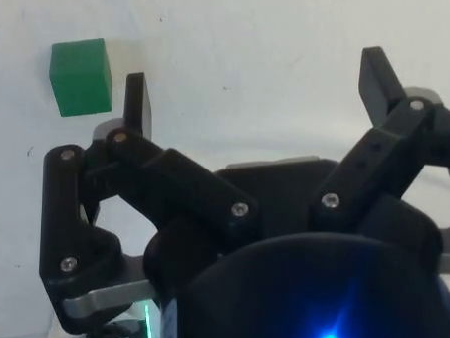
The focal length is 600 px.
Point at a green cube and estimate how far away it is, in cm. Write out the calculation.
Location: (79, 67)
Endpoints: (76, 42), (84, 114)
Size in pixels = sqrt((84 - 76)^2 + (114 - 42)^2) = 72 px
Physical size ≈ 6.7 cm
Distance = focal length * physical size / size in pixels = 600 * 6.7 / 72 = 55.8 cm
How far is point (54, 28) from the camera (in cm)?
56.0
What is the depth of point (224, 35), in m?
0.578
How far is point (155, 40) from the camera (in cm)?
57.6
